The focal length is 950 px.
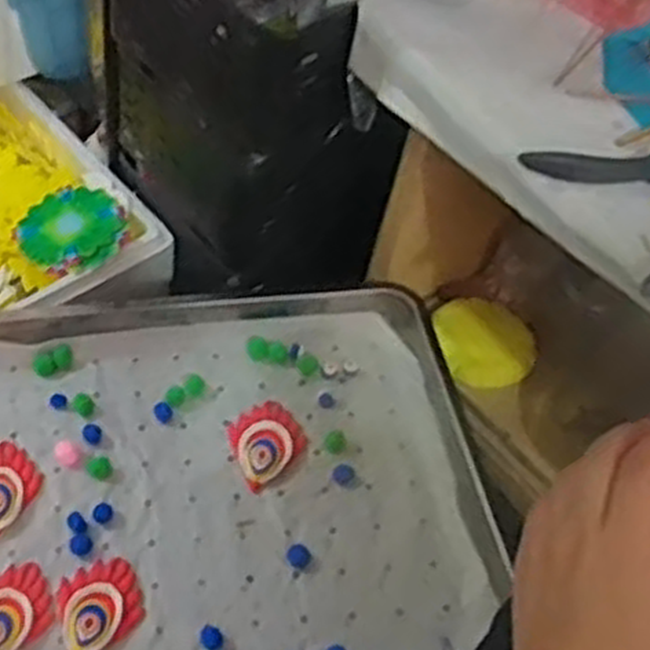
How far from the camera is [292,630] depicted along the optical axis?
30.69 inches

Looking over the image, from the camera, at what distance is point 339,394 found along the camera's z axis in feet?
3.10

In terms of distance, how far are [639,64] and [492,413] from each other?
375mm

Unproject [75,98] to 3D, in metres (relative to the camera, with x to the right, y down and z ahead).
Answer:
(-0.353, -0.319, 1.316)

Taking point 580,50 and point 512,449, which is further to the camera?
point 512,449

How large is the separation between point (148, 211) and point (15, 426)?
0.39 meters

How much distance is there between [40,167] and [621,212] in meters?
0.73

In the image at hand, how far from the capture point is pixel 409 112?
0.84 m

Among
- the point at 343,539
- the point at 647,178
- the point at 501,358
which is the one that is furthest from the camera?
the point at 501,358

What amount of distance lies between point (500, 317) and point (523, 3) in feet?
1.17

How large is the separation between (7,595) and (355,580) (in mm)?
295

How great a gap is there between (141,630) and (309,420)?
10.32 inches

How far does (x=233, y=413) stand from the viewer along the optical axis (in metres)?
0.91

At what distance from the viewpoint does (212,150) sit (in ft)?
3.36

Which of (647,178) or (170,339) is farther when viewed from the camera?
(170,339)

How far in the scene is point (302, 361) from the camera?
0.96 meters

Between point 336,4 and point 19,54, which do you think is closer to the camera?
point 336,4

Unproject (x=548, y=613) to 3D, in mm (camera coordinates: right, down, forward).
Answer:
(103, 136, 464)

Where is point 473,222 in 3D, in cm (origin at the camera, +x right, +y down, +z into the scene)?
(17.1, -12.1, 119.0)

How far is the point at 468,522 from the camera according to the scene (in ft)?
2.80

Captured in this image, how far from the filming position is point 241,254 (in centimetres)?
107.2

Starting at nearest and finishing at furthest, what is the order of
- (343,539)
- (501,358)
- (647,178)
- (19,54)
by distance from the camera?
(647,178) < (343,539) < (501,358) < (19,54)

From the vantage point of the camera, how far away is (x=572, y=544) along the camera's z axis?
0.47 m
